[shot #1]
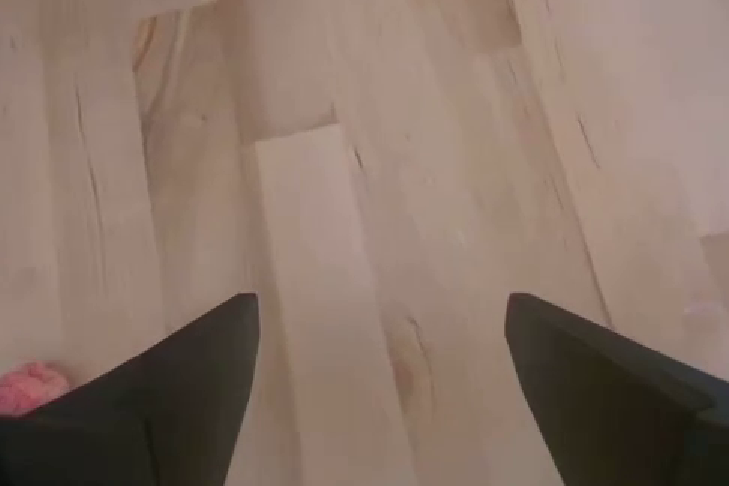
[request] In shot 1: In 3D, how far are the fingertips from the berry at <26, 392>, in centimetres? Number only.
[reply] 16.7
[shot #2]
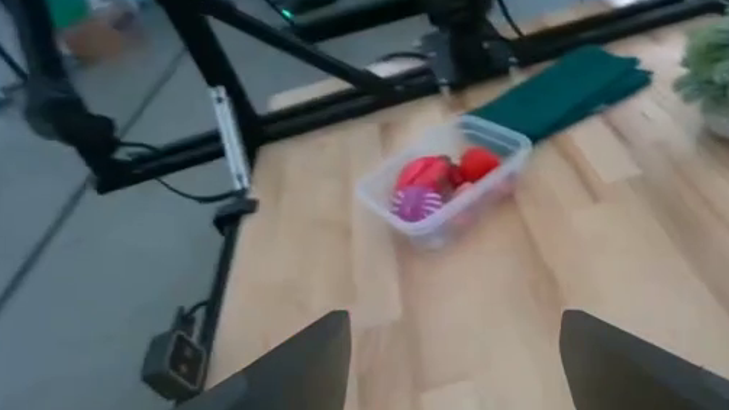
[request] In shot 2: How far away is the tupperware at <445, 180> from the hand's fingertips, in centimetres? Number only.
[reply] 41.0
